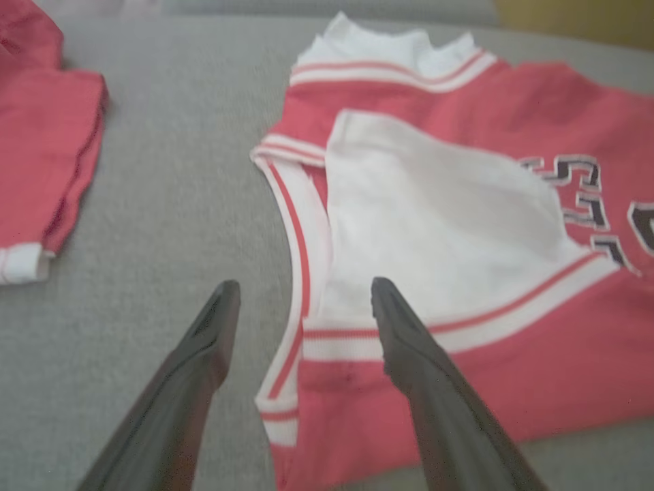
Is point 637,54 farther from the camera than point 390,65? yes
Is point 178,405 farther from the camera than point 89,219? no
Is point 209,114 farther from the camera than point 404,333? yes
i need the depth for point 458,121 230 mm
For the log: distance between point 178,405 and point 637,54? 672 mm
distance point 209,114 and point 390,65 137 mm
